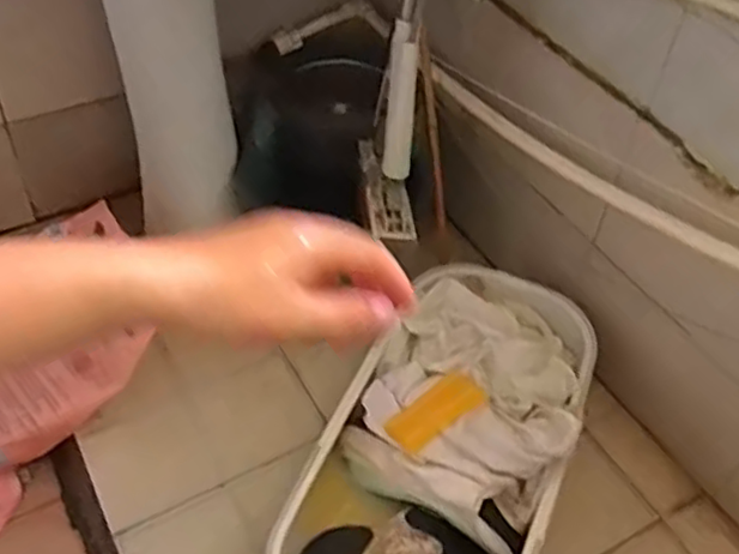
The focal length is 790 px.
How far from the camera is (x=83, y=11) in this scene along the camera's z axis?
41.97 inches

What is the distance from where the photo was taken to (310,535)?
834 millimetres

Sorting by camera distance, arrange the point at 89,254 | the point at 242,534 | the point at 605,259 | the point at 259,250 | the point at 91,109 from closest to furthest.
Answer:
the point at 89,254
the point at 259,250
the point at 242,534
the point at 605,259
the point at 91,109

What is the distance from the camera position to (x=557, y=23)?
971 mm

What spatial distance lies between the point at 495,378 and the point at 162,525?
1.432ft

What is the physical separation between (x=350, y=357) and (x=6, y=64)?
2.032 ft

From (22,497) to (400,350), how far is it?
0.528m

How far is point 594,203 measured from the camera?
1032 millimetres

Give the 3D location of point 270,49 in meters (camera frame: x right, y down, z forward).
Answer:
(-0.151, -0.345, 1.207)

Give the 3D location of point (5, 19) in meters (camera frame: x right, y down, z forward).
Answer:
(-0.476, -0.336, 1.029)

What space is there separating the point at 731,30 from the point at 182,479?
795mm

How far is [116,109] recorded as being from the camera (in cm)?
118.5

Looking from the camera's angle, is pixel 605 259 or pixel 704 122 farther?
pixel 605 259

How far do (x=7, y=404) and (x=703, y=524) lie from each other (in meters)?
0.876

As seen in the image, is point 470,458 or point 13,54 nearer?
point 470,458

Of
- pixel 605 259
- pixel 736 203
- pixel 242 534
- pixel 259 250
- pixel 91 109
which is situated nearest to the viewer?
pixel 259 250

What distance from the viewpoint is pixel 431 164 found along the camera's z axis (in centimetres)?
112.7

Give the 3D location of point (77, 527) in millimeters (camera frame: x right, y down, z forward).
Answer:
(-379, 324, 1017)

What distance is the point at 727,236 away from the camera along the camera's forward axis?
839 mm

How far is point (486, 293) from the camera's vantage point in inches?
42.30

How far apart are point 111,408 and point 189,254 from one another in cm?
76.9

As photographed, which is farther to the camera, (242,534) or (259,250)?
(242,534)

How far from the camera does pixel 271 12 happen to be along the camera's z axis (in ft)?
4.024
